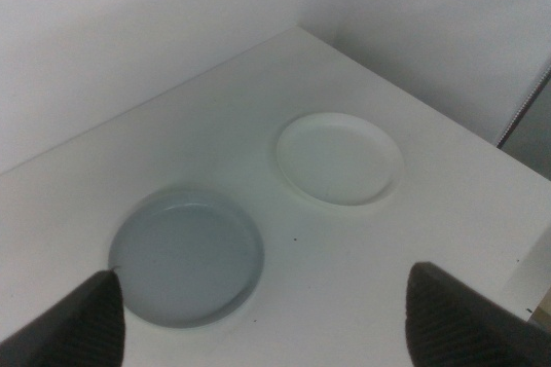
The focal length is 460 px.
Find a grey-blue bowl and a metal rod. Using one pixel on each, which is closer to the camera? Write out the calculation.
Grey-blue bowl: at (186, 253), depth ≈ 60.3 cm
Metal rod: at (537, 89), depth ≈ 77.0 cm
Compare the depths: 60.3 < 77.0
Closer to the camera: grey-blue bowl
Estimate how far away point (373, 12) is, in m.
0.93
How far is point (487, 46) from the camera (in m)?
0.80
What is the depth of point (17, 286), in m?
0.56
